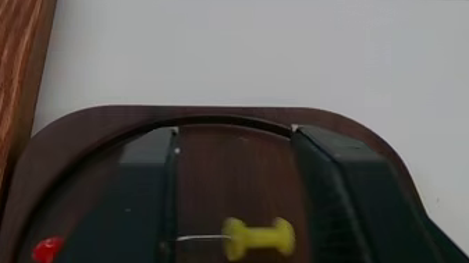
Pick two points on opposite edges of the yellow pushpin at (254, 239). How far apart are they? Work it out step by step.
True size ≈ 1.5 cm
Opposite edges: (223, 239), (294, 239)
Apparent size = 294 - 223 = 71 px
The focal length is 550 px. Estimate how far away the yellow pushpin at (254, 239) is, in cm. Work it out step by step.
Distance = focal length * true size / apparent size = 550 * 1.5 / 71 = 11.6 cm
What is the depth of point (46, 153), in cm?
12.5
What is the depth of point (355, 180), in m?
0.072
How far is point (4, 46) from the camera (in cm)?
14.7
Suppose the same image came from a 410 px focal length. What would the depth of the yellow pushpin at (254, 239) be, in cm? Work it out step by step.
Distance = focal length * true size / apparent size = 410 * 1.5 / 71 = 8.7 cm
